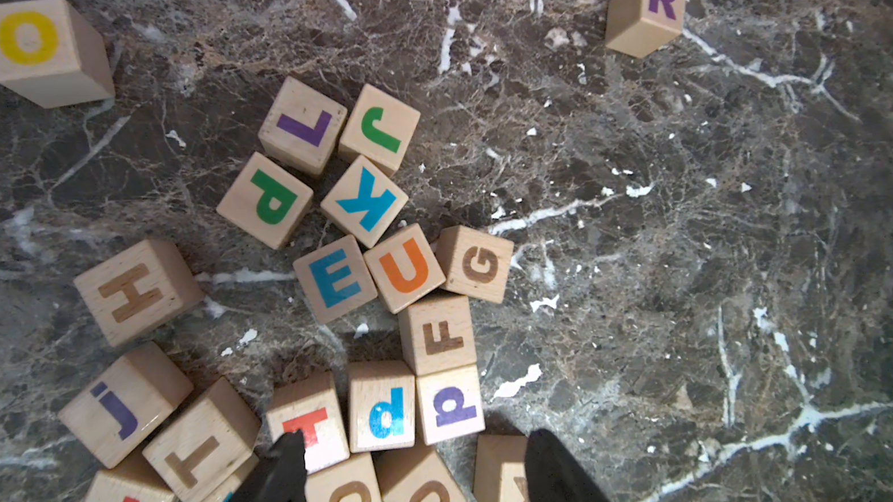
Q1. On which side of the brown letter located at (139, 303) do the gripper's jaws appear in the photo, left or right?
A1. Right.

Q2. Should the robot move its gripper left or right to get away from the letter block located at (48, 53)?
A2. Right.

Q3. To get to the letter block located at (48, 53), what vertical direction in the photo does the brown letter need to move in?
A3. Up.

